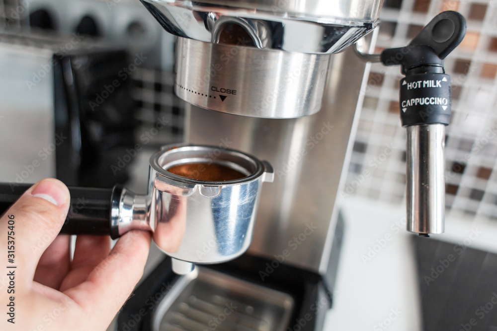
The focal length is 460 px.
Distance of the steam wand at 425,116 from the lens (inches)? Reply in plain English. The depth is 10.5 inches.
Which one's nearer, the surface at 324,122 or the surface at 289,42? Reply in plain English. Going with the surface at 289,42.
What's the camera's distance to the surface at 349,19 (inches)? Reply in plain English. Maybe 9.9 inches.
I'd like the distance from the camera to the surface at 23,255. (Unit: inches) Reply in plain English. I'd say 10.8 inches.
